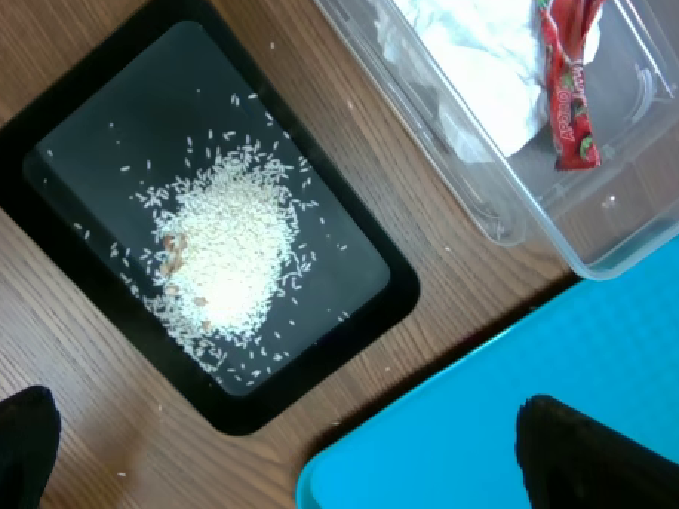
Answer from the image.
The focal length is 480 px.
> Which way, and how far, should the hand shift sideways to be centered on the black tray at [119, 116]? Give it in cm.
12.4 cm to the left
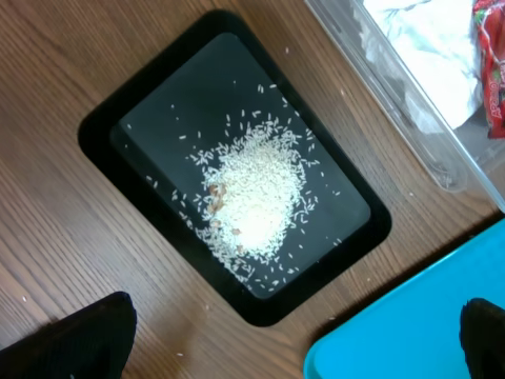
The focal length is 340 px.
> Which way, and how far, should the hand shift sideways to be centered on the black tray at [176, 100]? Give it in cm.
12.6 cm to the left
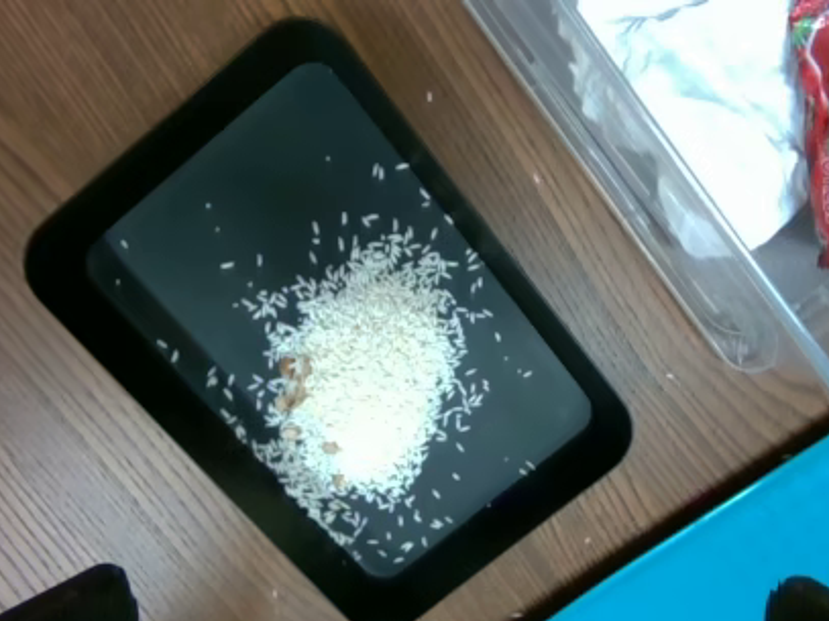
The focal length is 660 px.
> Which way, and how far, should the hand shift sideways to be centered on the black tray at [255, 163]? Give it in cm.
10.2 cm to the left
